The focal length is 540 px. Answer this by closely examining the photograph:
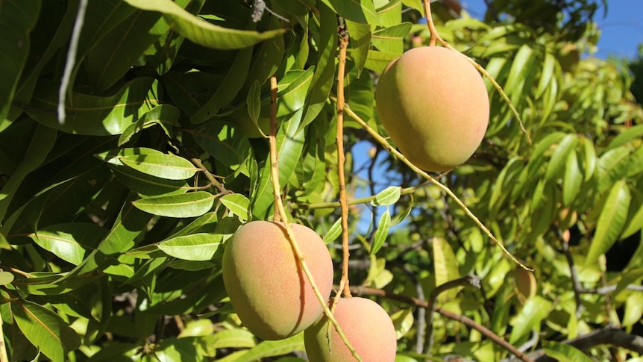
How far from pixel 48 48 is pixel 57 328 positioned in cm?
42

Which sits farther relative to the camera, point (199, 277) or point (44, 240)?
point (199, 277)

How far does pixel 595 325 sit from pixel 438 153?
219 cm

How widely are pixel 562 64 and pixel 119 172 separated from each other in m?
2.35

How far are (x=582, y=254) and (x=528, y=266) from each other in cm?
57

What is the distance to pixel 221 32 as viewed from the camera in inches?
16.6

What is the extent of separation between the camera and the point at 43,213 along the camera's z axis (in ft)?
2.48

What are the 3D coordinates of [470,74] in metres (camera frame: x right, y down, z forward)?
(0.18, -0.13, 0.68)

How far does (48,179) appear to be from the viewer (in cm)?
73

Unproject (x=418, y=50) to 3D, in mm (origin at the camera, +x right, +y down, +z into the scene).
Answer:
(121, -164, 682)

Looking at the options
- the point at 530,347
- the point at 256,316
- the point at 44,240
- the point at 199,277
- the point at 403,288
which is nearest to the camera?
the point at 256,316

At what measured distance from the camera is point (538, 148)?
1510 millimetres

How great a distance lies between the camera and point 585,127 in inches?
86.3

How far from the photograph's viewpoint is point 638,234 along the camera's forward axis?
3.46 meters

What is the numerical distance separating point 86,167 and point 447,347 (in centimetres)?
135

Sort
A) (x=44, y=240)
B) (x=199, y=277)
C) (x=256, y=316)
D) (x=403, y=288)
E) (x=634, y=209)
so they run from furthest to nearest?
(x=403, y=288) > (x=634, y=209) > (x=199, y=277) > (x=44, y=240) > (x=256, y=316)

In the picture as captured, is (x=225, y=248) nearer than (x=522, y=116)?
Yes

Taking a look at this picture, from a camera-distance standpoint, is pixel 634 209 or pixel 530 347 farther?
pixel 530 347

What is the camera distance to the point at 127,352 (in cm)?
115

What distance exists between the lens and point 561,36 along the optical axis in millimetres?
2105

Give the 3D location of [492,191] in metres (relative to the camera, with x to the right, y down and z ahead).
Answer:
(0.57, 0.03, 1.80)

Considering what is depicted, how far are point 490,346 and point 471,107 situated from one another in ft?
3.34

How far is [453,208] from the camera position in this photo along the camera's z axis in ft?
6.99
